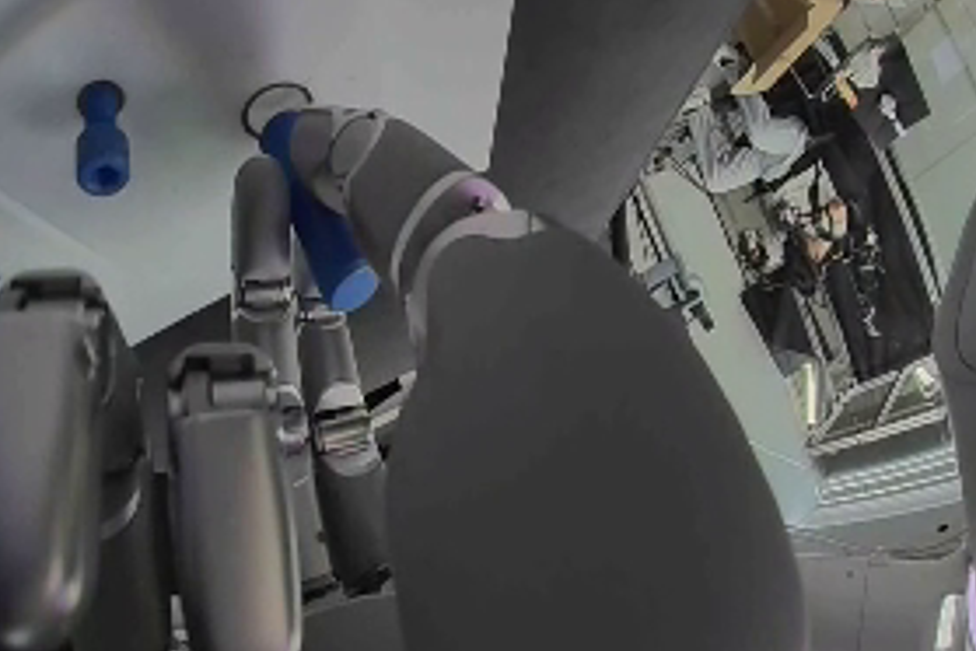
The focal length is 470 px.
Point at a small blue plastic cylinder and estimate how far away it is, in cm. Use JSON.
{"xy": [103, 148], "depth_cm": 8.9}
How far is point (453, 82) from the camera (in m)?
0.165
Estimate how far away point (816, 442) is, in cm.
266.2
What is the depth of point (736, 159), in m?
2.133
